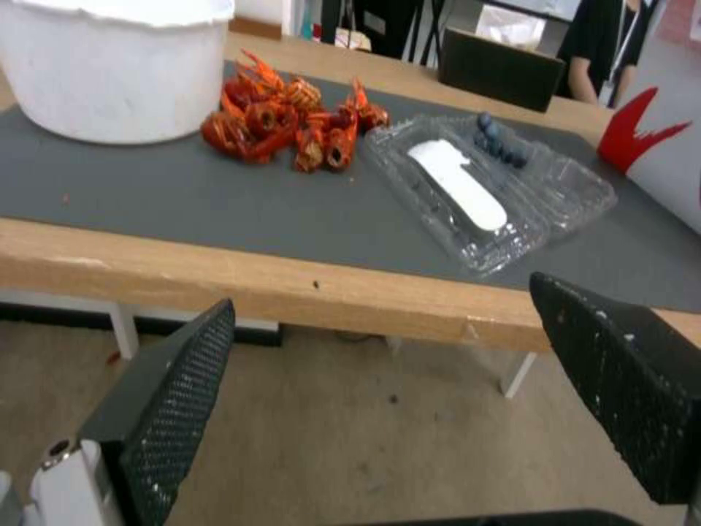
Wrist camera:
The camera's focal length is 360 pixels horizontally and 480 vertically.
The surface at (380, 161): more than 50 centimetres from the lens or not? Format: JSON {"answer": false}
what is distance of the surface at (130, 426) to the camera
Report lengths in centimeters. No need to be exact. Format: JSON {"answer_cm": 7}
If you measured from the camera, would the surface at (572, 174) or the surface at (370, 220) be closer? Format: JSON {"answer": "surface at (370, 220)"}
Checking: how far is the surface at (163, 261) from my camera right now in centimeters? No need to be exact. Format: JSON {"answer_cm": 24}
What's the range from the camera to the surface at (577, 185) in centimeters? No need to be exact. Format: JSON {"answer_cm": 38}
